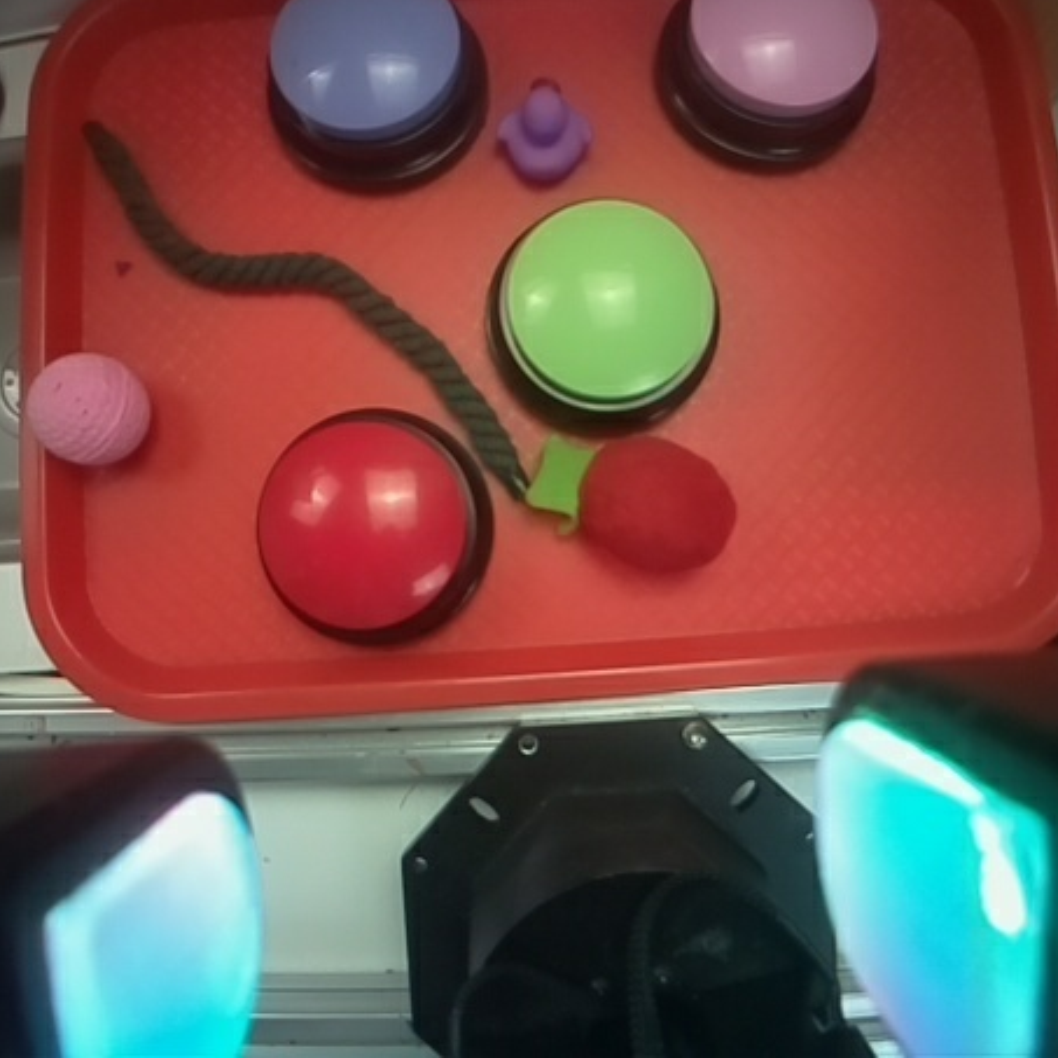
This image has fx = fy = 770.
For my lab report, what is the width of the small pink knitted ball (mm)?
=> 42 millimeters
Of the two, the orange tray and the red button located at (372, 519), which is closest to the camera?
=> the red button
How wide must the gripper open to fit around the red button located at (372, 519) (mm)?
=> 79 millimeters
